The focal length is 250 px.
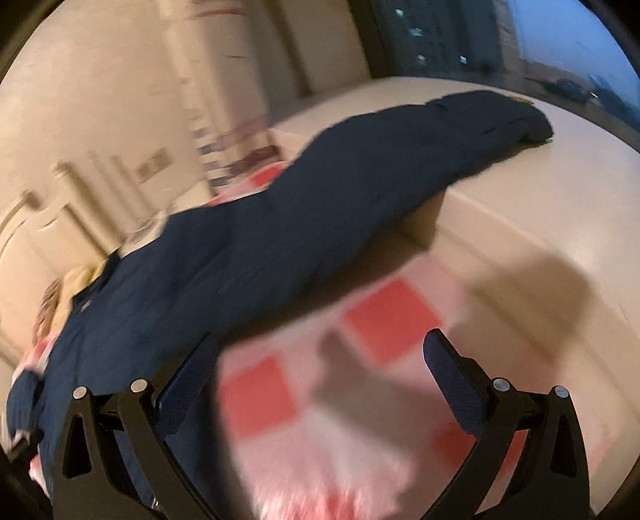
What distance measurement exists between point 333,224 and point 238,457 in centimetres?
17.4

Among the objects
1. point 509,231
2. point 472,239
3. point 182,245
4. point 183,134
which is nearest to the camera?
point 509,231

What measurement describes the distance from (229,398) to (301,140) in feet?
1.016

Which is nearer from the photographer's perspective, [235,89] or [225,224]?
[225,224]

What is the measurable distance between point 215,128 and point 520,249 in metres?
0.471

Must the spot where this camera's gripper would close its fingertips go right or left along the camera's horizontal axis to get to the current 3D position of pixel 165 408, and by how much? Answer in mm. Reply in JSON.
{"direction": "left", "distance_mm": 53}

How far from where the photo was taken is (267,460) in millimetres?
119

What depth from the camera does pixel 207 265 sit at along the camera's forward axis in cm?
21.1

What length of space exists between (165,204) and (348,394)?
1.157 metres

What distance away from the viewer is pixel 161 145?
807 mm

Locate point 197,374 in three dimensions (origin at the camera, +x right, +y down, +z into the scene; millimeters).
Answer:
(-51, 45, 86)

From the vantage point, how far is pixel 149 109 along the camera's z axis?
0.685 meters

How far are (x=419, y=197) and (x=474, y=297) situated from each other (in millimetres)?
82

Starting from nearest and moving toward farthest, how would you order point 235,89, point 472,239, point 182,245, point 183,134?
point 472,239 < point 182,245 < point 235,89 < point 183,134

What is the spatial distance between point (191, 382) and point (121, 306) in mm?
253

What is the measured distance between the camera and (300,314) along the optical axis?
192mm

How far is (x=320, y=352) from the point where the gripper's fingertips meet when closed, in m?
0.043

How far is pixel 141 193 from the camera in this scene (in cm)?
86.2

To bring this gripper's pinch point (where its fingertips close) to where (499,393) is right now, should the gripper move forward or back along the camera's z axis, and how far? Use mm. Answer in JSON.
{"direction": "back", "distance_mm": 72}

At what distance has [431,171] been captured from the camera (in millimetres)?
131

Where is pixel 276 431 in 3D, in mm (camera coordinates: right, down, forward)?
(-29, 108, 133)

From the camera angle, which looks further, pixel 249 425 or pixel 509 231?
pixel 249 425

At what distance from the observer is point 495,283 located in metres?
0.129

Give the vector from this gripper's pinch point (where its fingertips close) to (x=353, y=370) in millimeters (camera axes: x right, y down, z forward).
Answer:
(19, 32, 20)

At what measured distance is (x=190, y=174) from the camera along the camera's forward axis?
37.35 inches

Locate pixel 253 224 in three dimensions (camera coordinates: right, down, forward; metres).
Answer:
(-0.064, -0.038, 0.223)

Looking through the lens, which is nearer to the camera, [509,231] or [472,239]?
[509,231]
